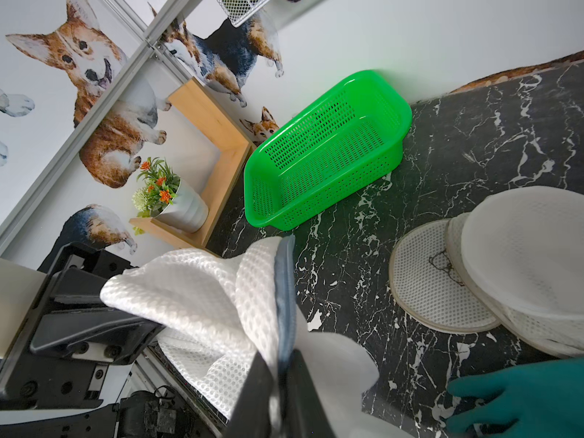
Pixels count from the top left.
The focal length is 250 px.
Let me know the depth of the spot at pixel (x=250, y=285). (in meters) Digits only. 0.098
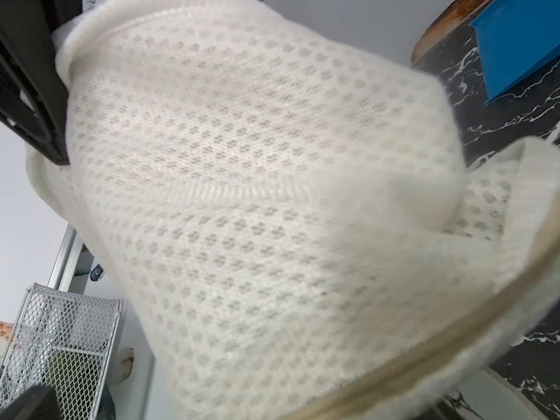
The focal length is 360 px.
Let me know the depth of the spot at pixel (x=516, y=49). (in meters) Digits only. 0.450
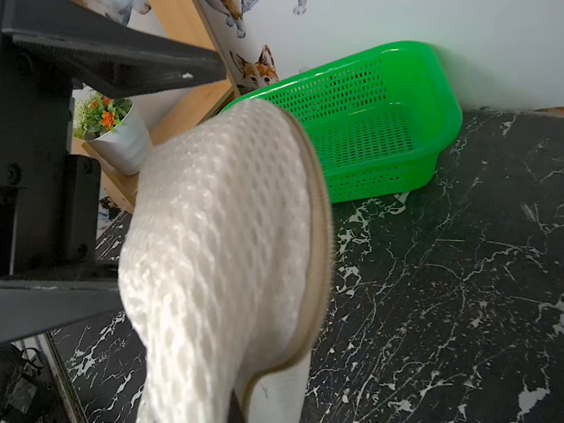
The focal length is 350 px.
Let me know the depth of the spot at pixel (x=487, y=29). (in meters) Digits only. 0.549
